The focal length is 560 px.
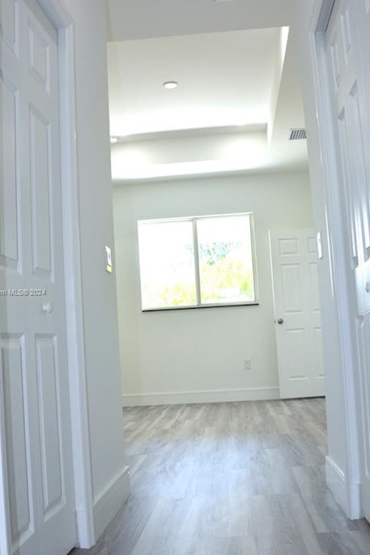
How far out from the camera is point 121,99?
203 inches

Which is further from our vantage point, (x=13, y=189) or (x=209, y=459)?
(x=209, y=459)

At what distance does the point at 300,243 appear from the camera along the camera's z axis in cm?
627

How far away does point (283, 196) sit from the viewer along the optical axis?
21.8 feet

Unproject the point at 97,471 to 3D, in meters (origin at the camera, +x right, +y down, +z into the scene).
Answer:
(-0.34, 0.75, 2.19)

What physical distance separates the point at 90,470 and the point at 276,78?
365 cm

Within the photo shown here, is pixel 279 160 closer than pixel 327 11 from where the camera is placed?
No

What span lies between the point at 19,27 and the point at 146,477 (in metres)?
2.21

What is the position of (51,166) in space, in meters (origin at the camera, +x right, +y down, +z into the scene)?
(-0.48, -0.40, 2.07)

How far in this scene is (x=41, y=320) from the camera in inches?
73.0

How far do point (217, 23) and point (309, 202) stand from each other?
10.7 ft

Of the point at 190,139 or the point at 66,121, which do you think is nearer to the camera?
the point at 66,121

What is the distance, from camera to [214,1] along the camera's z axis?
3.42 meters

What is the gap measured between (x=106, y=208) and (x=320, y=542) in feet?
5.55

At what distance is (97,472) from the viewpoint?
7.16 feet

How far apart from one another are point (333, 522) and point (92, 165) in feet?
5.74

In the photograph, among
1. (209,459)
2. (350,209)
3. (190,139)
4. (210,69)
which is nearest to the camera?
(350,209)

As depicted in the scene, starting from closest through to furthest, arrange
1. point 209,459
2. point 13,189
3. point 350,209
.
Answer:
point 13,189
point 350,209
point 209,459

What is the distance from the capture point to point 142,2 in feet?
11.2

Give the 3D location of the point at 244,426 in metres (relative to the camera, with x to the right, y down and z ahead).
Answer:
(0.48, 1.21, 4.54)

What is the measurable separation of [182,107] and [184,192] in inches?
56.3

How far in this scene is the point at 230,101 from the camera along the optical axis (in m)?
5.38

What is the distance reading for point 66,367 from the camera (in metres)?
2.05
